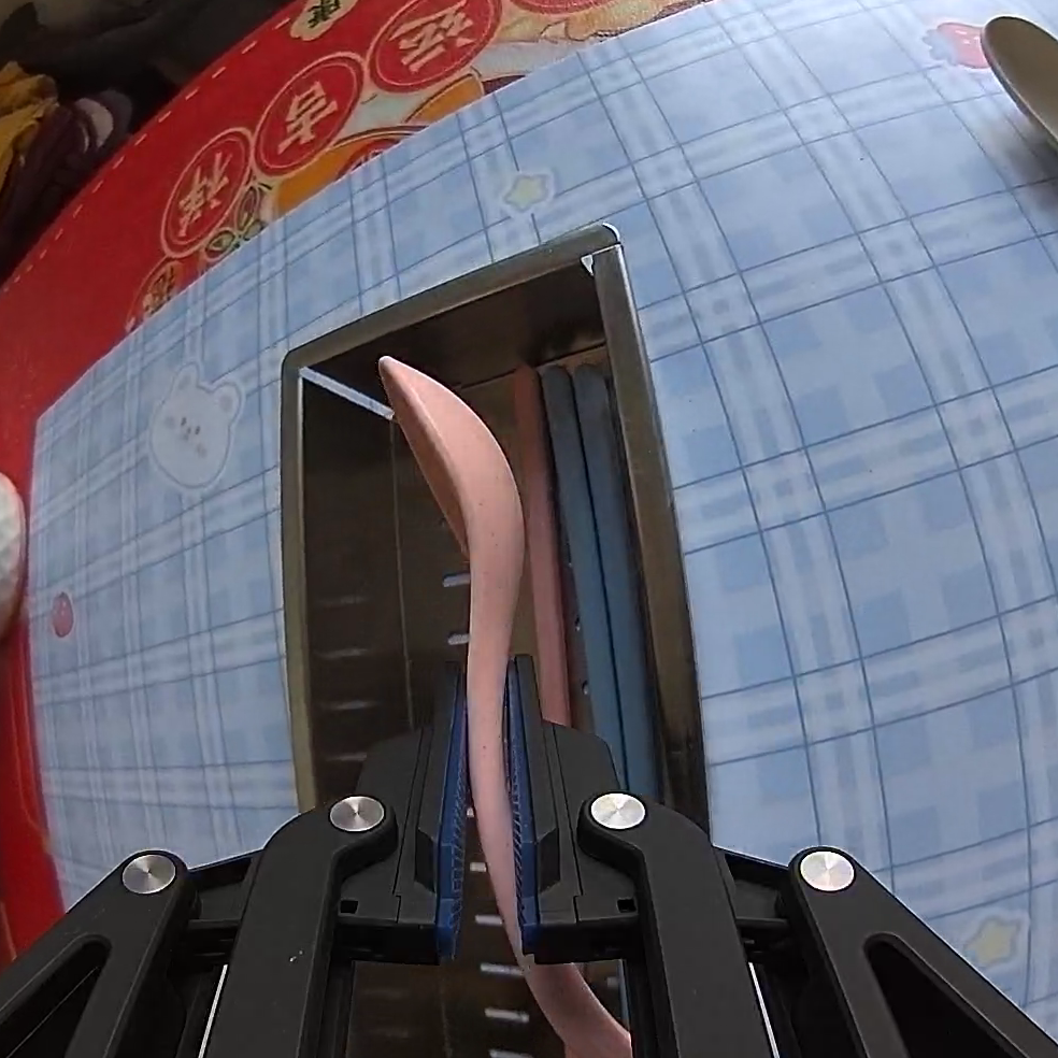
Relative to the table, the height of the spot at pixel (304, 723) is 0.04 m.
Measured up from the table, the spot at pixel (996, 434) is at 0.00 m.
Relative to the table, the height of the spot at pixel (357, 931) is 0.10 m.
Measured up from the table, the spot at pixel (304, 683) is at 0.04 m.
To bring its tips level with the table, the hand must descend 0.04 m.
